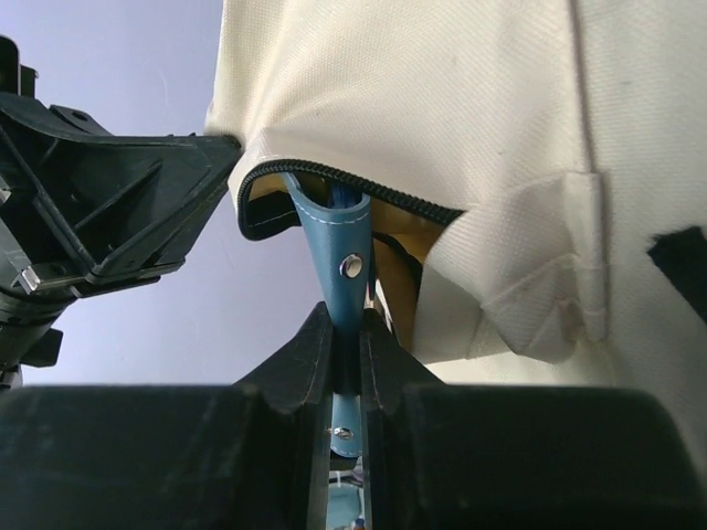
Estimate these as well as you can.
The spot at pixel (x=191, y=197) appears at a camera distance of 18.8 cm.
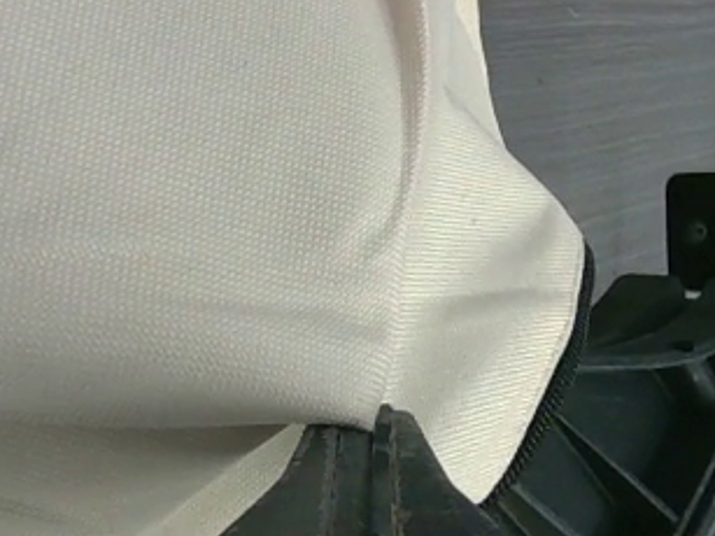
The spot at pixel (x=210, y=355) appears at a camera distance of 15.3 cm.
